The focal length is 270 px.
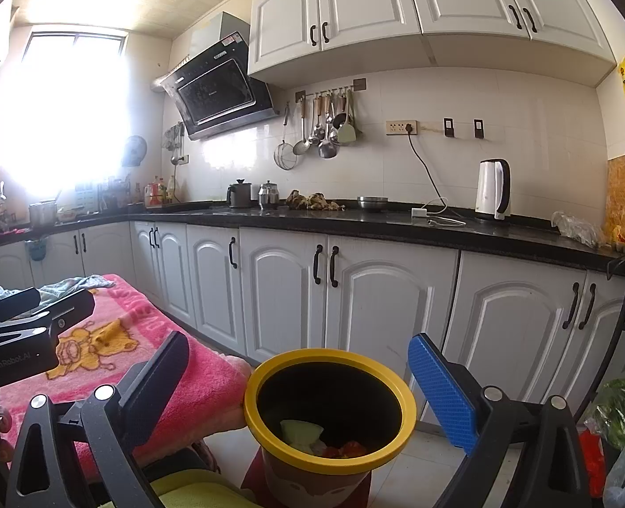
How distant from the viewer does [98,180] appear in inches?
69.94

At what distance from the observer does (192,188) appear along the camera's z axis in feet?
6.798

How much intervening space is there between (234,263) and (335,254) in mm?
467

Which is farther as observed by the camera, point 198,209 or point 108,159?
point 108,159

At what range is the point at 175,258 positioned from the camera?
1.363m

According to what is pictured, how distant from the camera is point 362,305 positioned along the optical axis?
0.806 m

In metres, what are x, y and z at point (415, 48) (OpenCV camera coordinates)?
(0.451, -0.876, 0.851)

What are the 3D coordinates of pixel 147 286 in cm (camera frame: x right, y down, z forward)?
(-117.5, 22.6, 166.9)

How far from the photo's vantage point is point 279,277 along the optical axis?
3.167 feet

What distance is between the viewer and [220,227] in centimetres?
109.4

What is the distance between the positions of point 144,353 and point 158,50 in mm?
3157

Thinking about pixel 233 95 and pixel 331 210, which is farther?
pixel 233 95

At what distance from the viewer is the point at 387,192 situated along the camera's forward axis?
125.2 cm

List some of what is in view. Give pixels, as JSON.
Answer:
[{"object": "window", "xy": [58, 116]}]

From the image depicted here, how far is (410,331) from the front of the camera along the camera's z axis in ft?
2.406

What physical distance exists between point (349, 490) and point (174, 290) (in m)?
1.431

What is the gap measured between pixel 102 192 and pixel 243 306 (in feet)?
6.082

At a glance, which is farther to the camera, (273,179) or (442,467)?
(273,179)
